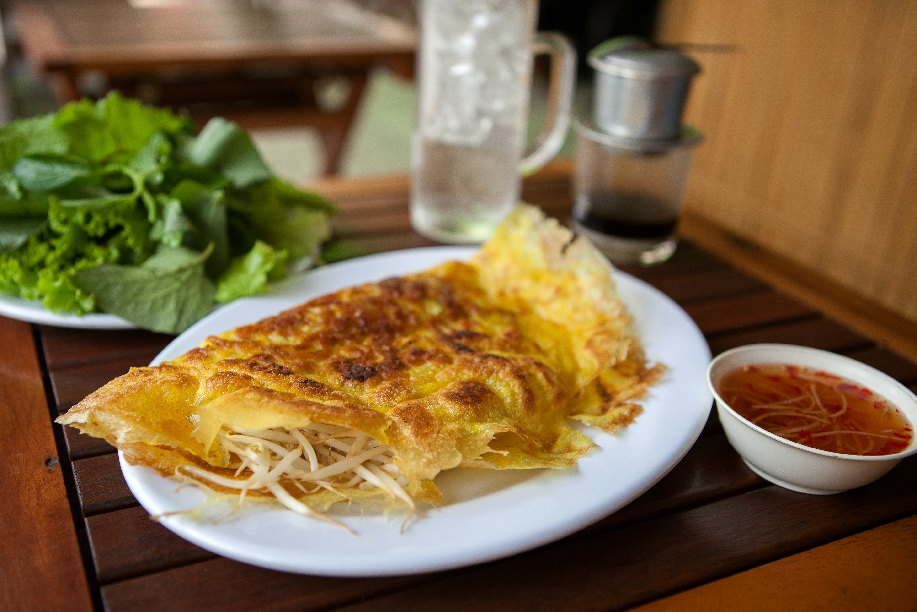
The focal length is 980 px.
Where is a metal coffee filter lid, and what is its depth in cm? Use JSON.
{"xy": [641, 62], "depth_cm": 58.4}
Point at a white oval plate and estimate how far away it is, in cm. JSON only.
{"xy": [465, 490], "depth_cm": 40.8}
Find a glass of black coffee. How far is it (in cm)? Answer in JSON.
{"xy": [630, 193], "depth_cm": 63.9}
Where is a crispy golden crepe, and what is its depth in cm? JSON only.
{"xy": [406, 371], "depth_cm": 44.8}
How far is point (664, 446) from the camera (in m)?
0.416
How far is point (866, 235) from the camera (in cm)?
83.2
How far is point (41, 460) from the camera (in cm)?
42.2
